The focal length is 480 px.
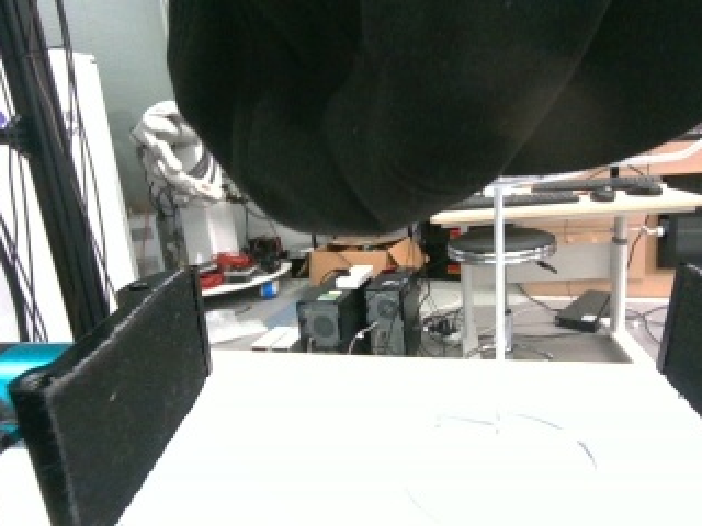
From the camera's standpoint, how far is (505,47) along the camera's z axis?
12.1 cm

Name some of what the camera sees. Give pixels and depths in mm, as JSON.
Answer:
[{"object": "stand", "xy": [496, 428], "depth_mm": 355}]

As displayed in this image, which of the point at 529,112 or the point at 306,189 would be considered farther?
the point at 306,189

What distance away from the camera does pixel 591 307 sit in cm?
207.8

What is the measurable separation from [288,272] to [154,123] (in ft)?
4.17

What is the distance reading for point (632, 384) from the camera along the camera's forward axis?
402 mm

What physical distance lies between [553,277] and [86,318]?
213.0cm

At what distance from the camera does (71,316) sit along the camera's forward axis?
1412 mm

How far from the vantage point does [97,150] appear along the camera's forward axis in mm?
2149

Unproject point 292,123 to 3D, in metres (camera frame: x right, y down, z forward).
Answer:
(-0.023, -0.055, 0.191)

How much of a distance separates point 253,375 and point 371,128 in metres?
0.41

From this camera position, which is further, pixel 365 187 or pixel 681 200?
pixel 681 200

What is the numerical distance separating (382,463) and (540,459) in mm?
112

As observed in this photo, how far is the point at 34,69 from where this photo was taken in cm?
127.5

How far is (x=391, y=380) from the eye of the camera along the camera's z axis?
46.9 cm

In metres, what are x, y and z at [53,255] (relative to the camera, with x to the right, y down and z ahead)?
(-0.815, -0.021, 1.360)

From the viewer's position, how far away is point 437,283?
2876 mm

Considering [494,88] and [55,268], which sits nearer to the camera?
[494,88]
